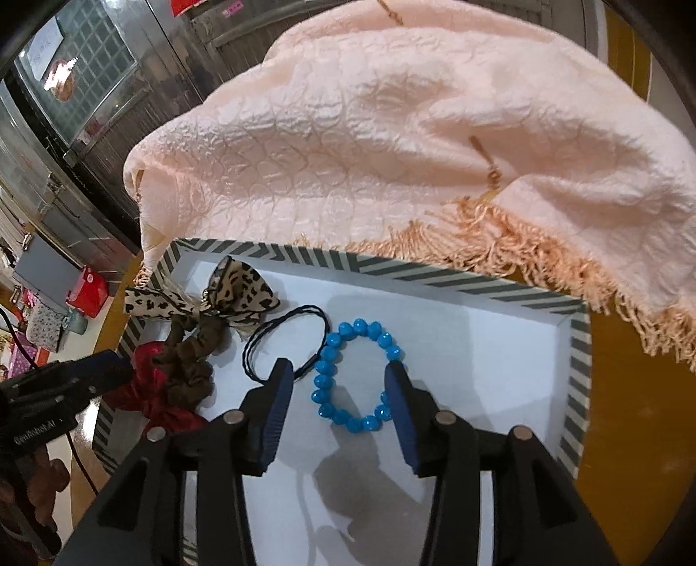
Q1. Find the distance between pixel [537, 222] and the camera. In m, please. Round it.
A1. ~0.16 metres

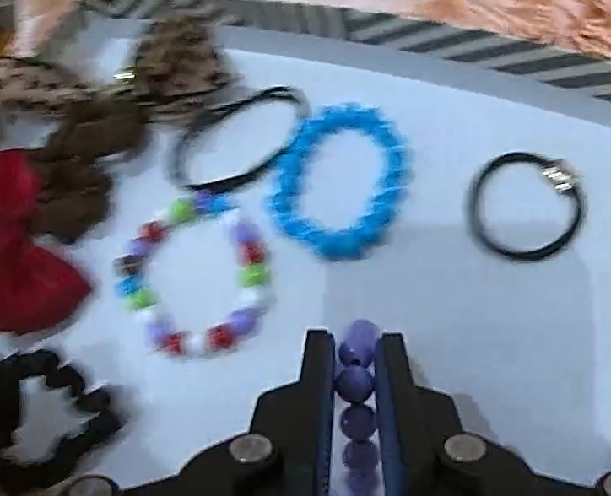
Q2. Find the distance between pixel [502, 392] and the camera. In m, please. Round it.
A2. ~0.16 metres

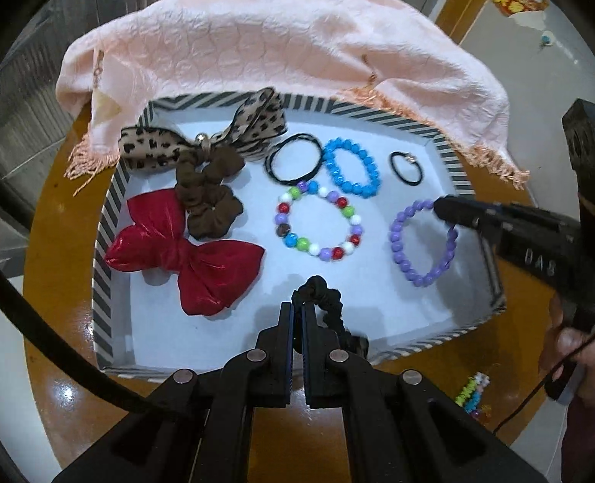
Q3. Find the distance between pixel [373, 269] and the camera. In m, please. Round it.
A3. ~0.18 metres

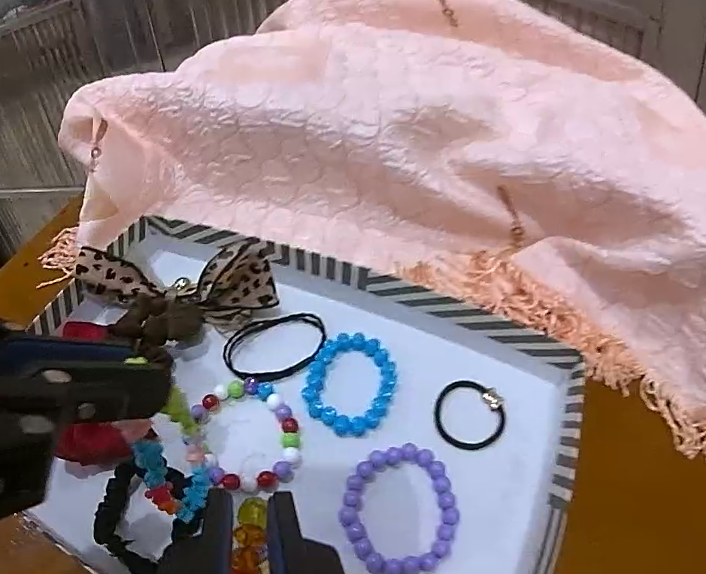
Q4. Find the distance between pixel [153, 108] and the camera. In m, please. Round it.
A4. ~0.36 metres

